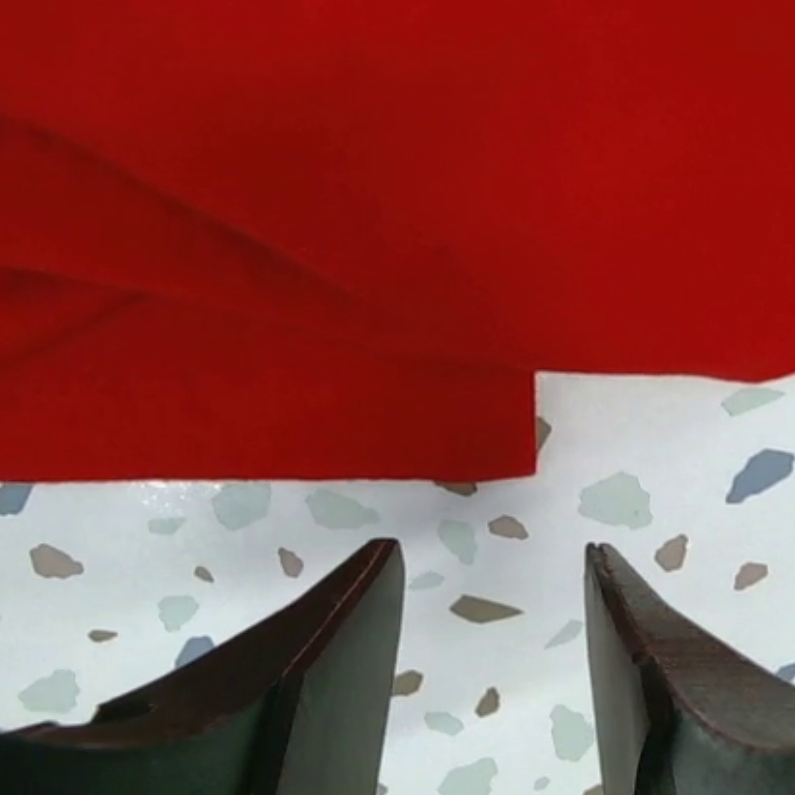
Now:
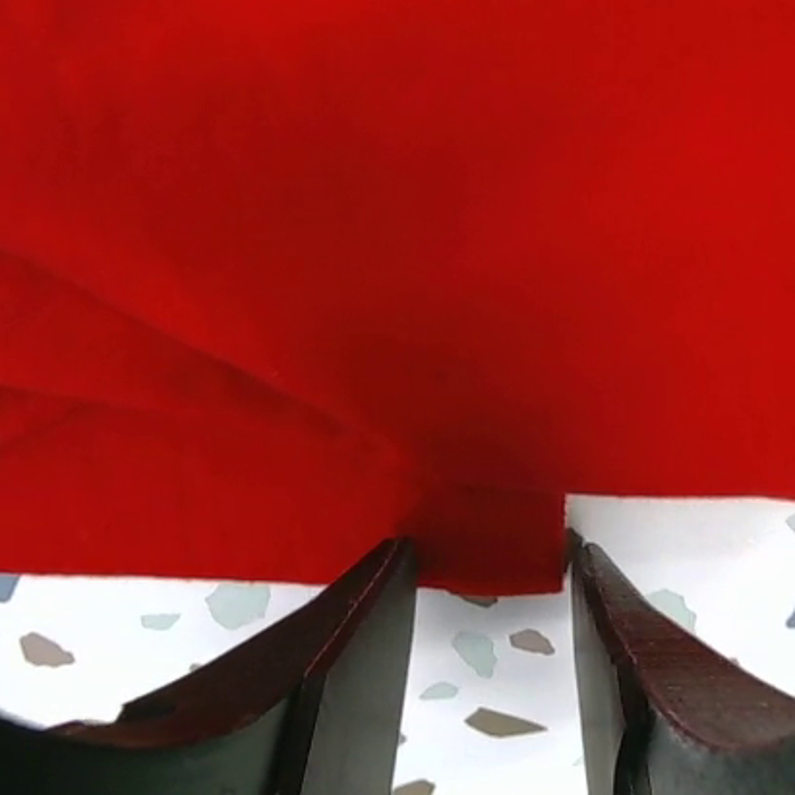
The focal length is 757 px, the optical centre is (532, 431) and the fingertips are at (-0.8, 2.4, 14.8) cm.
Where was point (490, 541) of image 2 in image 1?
[471, 428]
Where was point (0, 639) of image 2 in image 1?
[11, 552]
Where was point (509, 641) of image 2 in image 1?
[488, 527]
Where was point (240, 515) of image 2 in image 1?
[245, 415]
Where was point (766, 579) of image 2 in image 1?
[707, 457]
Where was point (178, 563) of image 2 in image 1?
[186, 465]
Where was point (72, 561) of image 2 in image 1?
[84, 468]
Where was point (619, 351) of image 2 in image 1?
[579, 248]
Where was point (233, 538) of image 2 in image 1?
[238, 438]
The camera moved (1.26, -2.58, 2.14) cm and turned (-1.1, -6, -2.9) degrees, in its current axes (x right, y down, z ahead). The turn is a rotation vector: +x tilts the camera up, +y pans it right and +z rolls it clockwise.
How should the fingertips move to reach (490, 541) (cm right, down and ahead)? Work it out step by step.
In image 1: (471, 428)
Lens distortion: small
Without the rotation = (471, 428) rotated by (1.1, 6, 2.9) degrees = (551, 412)
Shift in y = 412 - 541 = -129 px
Pixels from centre = 412 - 431 = -19 px
Depth = (focal length * move down - pixels from centre * move ahead) / shift = (757 * (-2.58) - (-19) * 2.14) / (-129) = (-1953.06 - (-40.66)) / (-129) = -1912.4 / (-129) = 14.8 cm
Right of the camera = (x - centre x) * depth / focal length = (490 - 532) * 14.8 / 757 = -0.8 cm
Down from the camera = (y - centre y) * depth / focal length = (541 - 431) * 14.8 / 757 = 2.2 cm
From the fingertips = (right, down, depth) - fingertips = (-0.8, 2.2, 14.8) - (-0.8, 2.4, 14.8) = (0.0, -0.2, 0.0) cm
Between the fingers? yes
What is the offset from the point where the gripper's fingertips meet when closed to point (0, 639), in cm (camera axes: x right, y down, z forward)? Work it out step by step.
In image 1: (11, 552)
Lens distortion: small
Without the rotation = (11, 552) rotated by (1.1, 6, 2.9) degrees = (117, 507)
Shift in y = 507 - 639 = -132 px
Pixels from centre = 507 - 431 = 76 px
Depth = (focal length * move down - pixels from centre * move ahead) / shift = (757 * (-2.58) - 76 * 2.14) / (-132) = (-1953.06 - 162.64) / (-132) = -2115.7 / (-132) = 16.0 cm
Right of the camera ≈ -11.4 cm
Down from the camera ≈ 4.5 cm
From the fingertips = (right, down, depth) - fingertips = (-11.4, 4.5, 16.0) - (-0.8, 2.4, 14.8) = (-10.6, 2.1, 1.2) cm
Between the fingers? no
